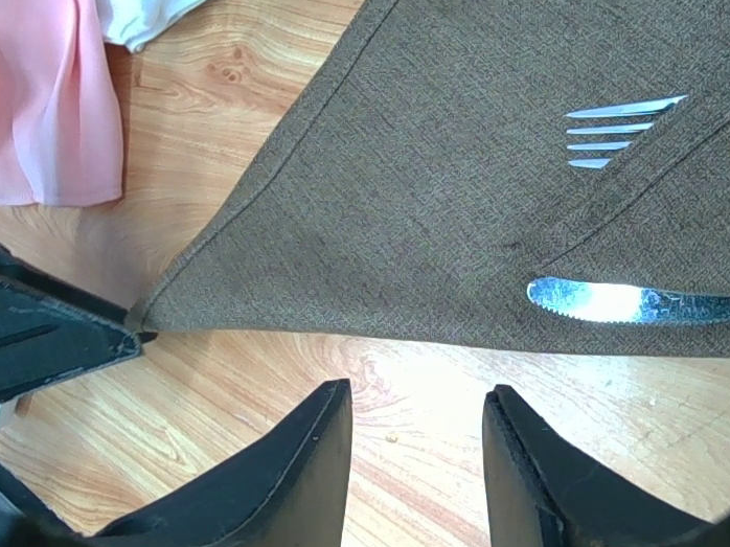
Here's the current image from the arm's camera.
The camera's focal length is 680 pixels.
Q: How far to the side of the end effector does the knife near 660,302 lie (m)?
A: Right 0.077 m
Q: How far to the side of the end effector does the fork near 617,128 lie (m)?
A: Right 0.065 m
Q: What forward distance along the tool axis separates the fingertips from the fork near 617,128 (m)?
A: 0.105 m
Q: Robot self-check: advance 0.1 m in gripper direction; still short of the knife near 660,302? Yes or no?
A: No
